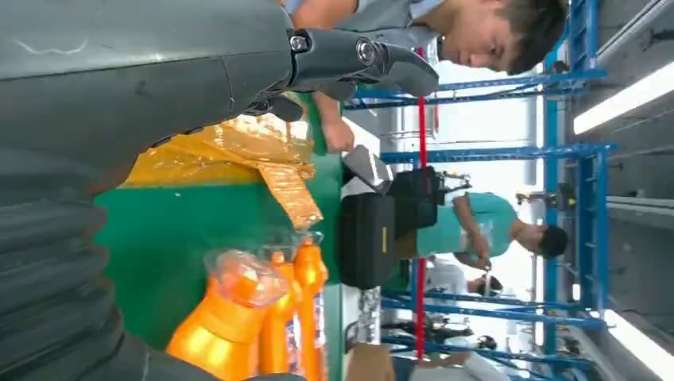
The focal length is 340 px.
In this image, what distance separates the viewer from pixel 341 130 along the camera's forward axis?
2.181 ft

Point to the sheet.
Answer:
(238,150)

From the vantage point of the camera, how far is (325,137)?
666mm

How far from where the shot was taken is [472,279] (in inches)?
66.45
